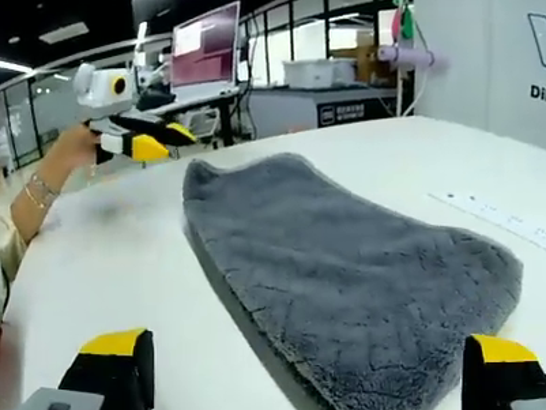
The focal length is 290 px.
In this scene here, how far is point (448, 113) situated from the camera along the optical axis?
2.14m

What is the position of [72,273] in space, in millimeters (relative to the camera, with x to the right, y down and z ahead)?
(-235, 77, 270)

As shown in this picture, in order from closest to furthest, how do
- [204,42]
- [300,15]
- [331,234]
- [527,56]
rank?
[331,234] < [204,42] < [527,56] < [300,15]

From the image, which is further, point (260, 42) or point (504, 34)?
point (260, 42)

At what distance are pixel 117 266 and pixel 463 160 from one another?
0.62m

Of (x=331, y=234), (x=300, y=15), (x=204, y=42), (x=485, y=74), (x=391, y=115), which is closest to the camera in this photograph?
(x=331, y=234)

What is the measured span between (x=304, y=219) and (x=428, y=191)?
21.9 cm

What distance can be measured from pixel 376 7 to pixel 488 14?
6.169 feet

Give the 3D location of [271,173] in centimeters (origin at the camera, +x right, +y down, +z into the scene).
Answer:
(-0.2, -4.1, 38.0)

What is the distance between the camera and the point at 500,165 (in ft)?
1.50

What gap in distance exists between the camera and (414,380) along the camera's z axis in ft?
0.35

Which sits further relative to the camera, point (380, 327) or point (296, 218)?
point (296, 218)

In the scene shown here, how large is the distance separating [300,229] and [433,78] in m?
2.61

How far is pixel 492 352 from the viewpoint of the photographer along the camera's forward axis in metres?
0.07

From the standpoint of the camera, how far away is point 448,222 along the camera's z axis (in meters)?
0.29

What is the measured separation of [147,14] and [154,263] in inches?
35.43

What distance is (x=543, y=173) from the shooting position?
0.40 m

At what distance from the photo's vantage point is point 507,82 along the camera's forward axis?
1.61 m

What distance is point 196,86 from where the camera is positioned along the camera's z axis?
2.508 ft

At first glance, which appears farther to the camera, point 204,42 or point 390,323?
point 204,42

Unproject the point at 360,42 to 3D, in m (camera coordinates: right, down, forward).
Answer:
(1.170, -2.290, 3.463)

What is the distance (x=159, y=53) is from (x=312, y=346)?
6.94 metres

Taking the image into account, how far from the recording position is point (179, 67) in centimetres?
84.1
